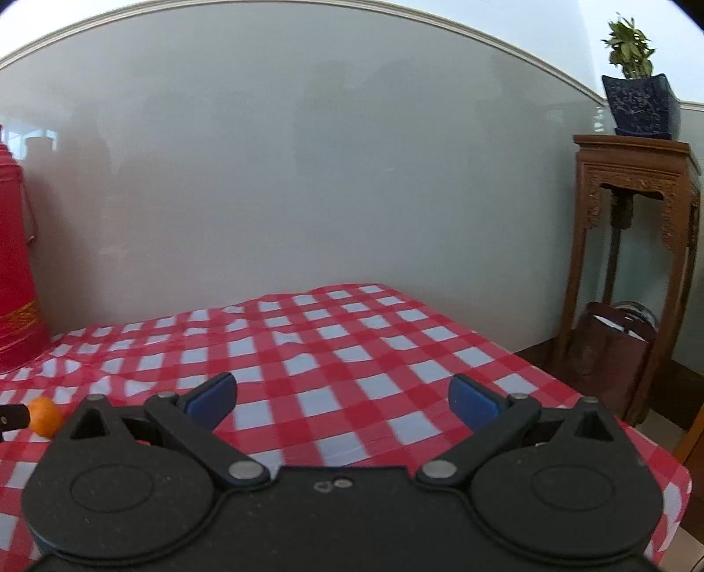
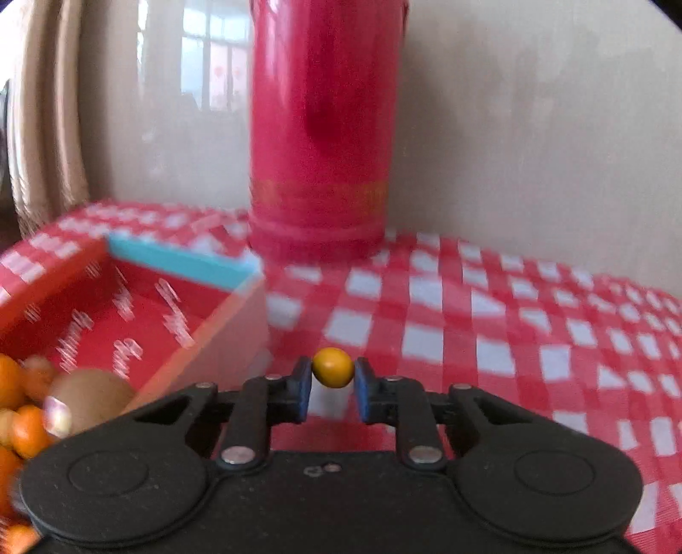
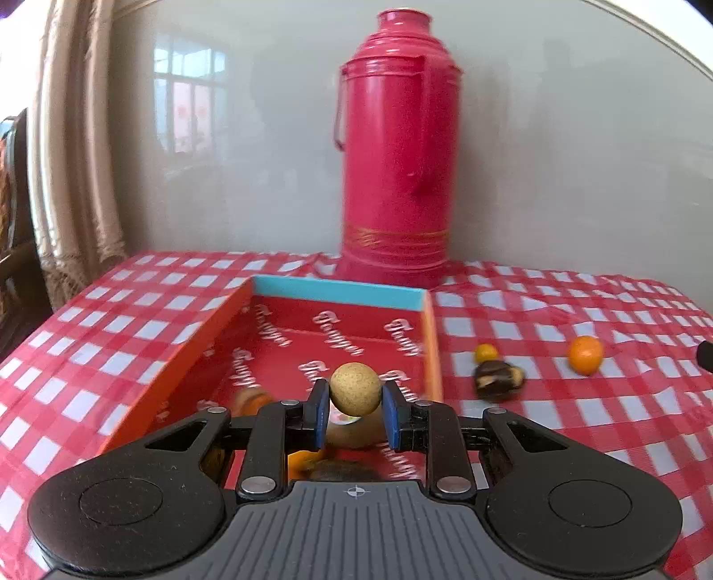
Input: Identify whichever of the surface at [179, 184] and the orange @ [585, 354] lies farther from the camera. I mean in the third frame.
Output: surface at [179, 184]
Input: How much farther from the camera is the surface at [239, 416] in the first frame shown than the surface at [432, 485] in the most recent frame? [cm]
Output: 18.6
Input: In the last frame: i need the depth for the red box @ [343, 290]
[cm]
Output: 30.4
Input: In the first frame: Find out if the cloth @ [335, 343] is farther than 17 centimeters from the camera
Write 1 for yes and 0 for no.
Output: 1
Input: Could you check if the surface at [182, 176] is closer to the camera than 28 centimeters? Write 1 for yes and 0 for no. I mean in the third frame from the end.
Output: 0
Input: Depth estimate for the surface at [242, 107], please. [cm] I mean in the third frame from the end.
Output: 43.1
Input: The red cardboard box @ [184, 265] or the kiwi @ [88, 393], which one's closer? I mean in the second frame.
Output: kiwi
